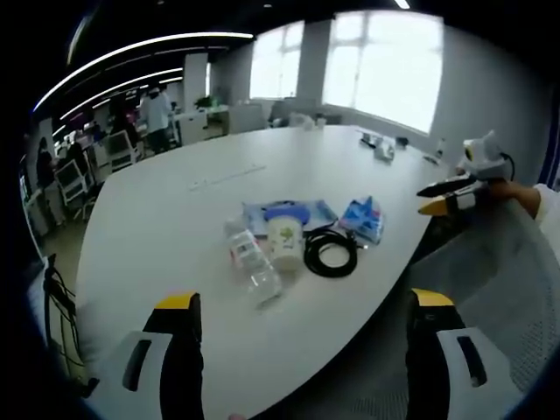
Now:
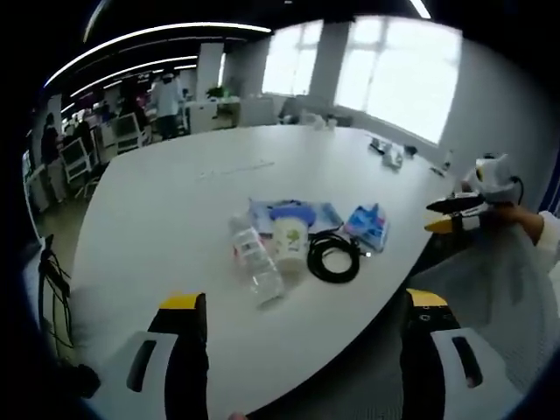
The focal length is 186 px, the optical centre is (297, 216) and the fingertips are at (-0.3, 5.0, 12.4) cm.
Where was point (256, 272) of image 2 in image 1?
[254, 272]
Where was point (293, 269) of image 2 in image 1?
[290, 267]
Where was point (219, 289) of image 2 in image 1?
[216, 292]
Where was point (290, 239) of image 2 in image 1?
[284, 237]
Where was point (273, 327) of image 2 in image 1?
[273, 326]
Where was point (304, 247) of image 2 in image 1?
[298, 244]
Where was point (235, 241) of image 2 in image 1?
[231, 244]
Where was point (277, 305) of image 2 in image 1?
[276, 304]
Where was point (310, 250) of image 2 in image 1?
[306, 248]
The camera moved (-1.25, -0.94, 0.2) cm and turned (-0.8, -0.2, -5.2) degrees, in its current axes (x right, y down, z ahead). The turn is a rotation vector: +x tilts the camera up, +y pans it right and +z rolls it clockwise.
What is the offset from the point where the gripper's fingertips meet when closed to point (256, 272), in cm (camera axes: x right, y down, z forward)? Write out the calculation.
In image 1: (254, 272)
Lens distortion: small
Corrected for the turn = (254, 272) rotated by (0.8, 0.2, 5.2) degrees = (250, 265)
Parallax in y = 265 - 272 = -7 px, too small to triangulate
Estimated depth ~ 27.3 cm
Right of the camera ~ -6.3 cm
Down from the camera ~ 8.6 cm
From the fingertips = (right, down, depth) - fingertips = (-6.3, 8.6, 27.3) - (-0.3, 5.0, 12.4) = (-6.0, 3.6, 14.9) cm
Is that point where the fingertips would close? no
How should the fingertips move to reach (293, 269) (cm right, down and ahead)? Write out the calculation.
In image 1: (290, 267)
Lens distortion: small
Corrected for the turn = (290, 267) rotated by (0.8, 0.2, 5.2) degrees = (286, 263)
Parallax in x = 286 - 293 = -7 px, too small to triangulate
Estimated depth ~ 31.4 cm
Right of the camera ~ -0.8 cm
Down from the camera ~ 9.1 cm
From the fingertips = (right, down, depth) - fingertips = (-0.8, 9.1, 31.4) - (-0.3, 5.0, 12.4) = (-0.5, 4.1, 19.0) cm
Is that point where the fingertips would close? no
